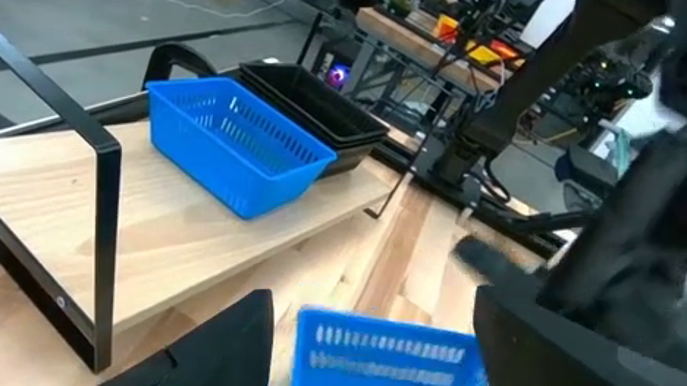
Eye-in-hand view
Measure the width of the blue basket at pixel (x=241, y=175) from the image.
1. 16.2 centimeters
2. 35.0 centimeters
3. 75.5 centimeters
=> 1. 16.2 centimeters
